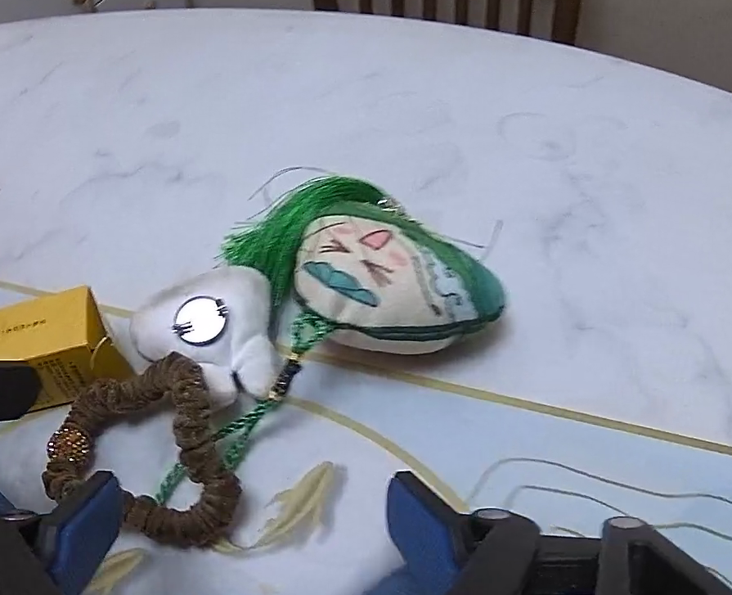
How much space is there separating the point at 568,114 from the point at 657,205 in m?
0.08

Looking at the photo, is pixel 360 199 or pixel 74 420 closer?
pixel 74 420

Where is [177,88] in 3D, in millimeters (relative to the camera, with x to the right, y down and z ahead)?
(-108, -127, 345)

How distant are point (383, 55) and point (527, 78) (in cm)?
8.7

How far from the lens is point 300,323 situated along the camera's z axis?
0.19 meters

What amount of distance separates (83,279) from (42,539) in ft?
0.59

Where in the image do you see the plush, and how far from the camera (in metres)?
[212,332], 0.198 metres

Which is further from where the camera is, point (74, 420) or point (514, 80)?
point (514, 80)

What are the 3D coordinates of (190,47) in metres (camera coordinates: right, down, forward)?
(-0.113, -0.172, 0.386)

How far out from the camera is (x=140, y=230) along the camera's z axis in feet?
0.85

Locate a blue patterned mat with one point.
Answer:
(670, 529)

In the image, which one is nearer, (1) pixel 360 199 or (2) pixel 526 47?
(1) pixel 360 199

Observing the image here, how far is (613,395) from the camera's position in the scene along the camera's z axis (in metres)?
0.20

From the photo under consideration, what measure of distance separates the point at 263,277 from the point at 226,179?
85mm

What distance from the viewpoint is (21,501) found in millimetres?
173

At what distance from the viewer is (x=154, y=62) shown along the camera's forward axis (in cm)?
37.5

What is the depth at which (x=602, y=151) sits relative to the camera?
29.1cm

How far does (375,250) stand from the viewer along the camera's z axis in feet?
0.63

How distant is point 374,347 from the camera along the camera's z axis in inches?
7.59

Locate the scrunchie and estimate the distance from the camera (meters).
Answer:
(195, 414), 0.179 meters
